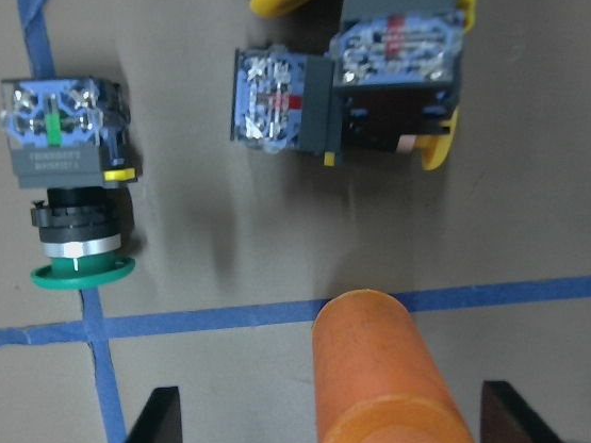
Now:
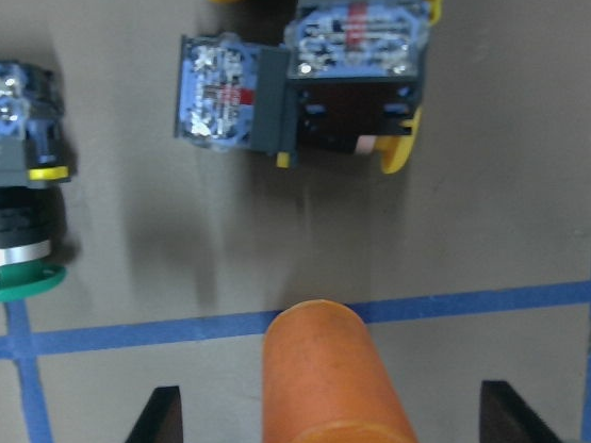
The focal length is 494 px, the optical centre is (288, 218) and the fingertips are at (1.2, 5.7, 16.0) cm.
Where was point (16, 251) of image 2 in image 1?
[92, 244]
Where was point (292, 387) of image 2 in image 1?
[343, 366]
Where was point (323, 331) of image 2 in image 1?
[370, 317]
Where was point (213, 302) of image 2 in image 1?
[265, 292]
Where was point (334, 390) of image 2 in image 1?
[383, 368]
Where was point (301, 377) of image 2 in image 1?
[351, 357]
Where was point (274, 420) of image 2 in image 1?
[326, 396]
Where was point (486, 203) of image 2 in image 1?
[525, 197]
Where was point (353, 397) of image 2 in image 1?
[401, 375]
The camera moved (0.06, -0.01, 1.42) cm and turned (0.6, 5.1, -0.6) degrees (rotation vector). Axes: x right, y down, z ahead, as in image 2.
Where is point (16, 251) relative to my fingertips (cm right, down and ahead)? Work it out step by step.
Match in image 1: (92, 244)
Lens distortion: small
With the camera's turn undone = (92, 244) rotated by (-0.6, -5.1, 0.6) degrees = (39, 248)
Disparity in x = 39 - 16 = 23 px
Pixels from centre = 39 - 288 = -249 px
Depth = (focal length * move right - pixels from centre * move ahead) / disparity = (494 * 0.06 - (-249) * 1.42) / 23 = (29.64 - (-353.58)) / 23 = 383.22 / 23 = 16.7 cm
Right of the camera = (x - centre x) * depth / focal length = (16 - 288) * 16.7 / 494 = -9.2 cm
Down from the camera = (y - centre y) * depth / focal length = (251 - 218) * 16.7 / 494 = 1.1 cm
Offset = (right, down, depth) - fingertips = (-9.2, 1.1, 16.7) - (1.2, 5.7, 16.0) = (-10.4, -4.6, 0.7) cm
Between the fingers? no
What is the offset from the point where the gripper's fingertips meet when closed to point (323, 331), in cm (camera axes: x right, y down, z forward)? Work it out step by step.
Match in image 1: (370, 317)
Lens distortion: small
With the camera's turn undone = (370, 317) rotated by (-0.6, -5.1, 0.6) degrees = (324, 322)
Disparity in y = 322 - 331 = -9 px, too small to triangulate
Depth by eye ~ 17.6 cm
Right of the camera = (x - centre x) * depth / focal length = (323 - 288) * 17.6 / 494 = 1.2 cm
Down from the camera = (y - centre y) * depth / focal length = (331 - 218) * 17.6 / 494 = 4.0 cm
Offset = (right, down, depth) - fingertips = (1.2, 4.0, 17.6) - (1.2, 5.7, 16.0) = (0.0, -1.7, 1.6) cm
Between the fingers? no
